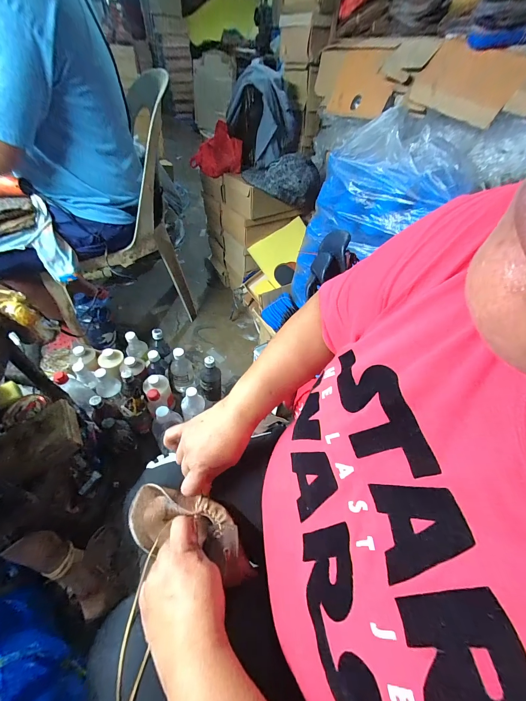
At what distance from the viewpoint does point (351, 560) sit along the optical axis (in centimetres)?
18.1

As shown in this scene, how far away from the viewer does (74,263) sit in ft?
2.362

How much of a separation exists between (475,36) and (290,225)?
0.638 metres

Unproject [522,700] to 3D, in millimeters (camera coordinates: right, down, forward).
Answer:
(101, 137, 108)

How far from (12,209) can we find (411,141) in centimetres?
91.8

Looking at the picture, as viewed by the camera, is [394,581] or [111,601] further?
[111,601]

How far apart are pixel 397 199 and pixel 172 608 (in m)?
0.751

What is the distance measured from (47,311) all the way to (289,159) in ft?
3.001

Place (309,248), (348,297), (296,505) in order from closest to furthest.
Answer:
(296,505) < (348,297) < (309,248)

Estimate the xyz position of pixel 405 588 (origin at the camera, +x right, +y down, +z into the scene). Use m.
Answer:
(0.079, 0.132, 0.153)

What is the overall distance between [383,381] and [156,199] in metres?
0.916

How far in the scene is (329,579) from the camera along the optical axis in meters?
0.187

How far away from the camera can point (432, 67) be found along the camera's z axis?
23.17 inches

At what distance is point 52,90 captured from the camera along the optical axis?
53.7 cm

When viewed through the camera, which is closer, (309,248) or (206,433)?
(206,433)

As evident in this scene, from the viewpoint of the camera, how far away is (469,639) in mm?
127

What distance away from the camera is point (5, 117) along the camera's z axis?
51.6 centimetres

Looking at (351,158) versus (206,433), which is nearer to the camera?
(206,433)

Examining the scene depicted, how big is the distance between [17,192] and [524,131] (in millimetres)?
1076

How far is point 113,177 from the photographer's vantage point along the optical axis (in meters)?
0.686

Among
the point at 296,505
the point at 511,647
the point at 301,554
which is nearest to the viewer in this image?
the point at 511,647

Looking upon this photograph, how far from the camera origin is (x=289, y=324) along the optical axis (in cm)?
37.3

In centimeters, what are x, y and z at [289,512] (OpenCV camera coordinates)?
(2.4, 15.1, 25.6)
